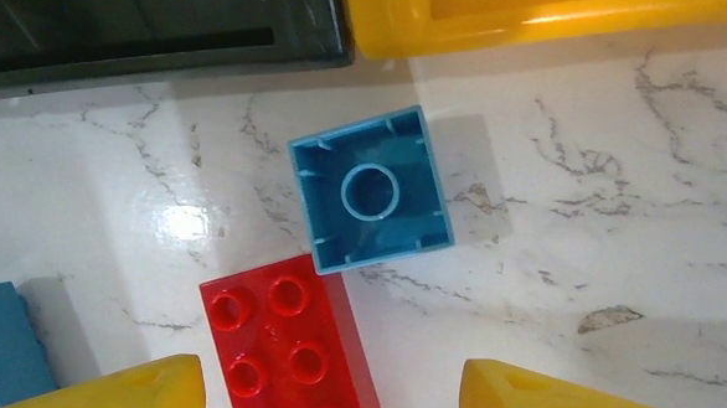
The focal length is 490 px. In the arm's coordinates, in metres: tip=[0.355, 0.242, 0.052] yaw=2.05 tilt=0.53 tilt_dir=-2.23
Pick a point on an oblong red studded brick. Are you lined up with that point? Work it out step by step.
Oblong red studded brick: at (292, 352)
Spot straight below the gripper: (357, 351)
Offset right in the image ≈ -0.013 m
Offset up in the image ≈ 0.000 m
Image right, in the arm's axes = (cos(yaw), sin(yaw)) = (cos(2.05), sin(2.05)) = (-0.461, 0.887)
Image up, in the arm's axes = (-sin(yaw), cos(yaw)) = (-0.887, -0.461)
Move = offset right * image right + offset up * image up = -0.013 * (-0.461, 0.887) + 0.000 * (-0.887, -0.461) = (0.006, -0.012) m
Goal = tip + move = (0.355, 0.242) + (0.006, -0.012) = (0.361, 0.230) m
Distance to move = sqrt(0.006^2 + (-0.012)^2) = 0.013 m
Lined up (within 0.02 m)? 0.013 < 0.02, so yes
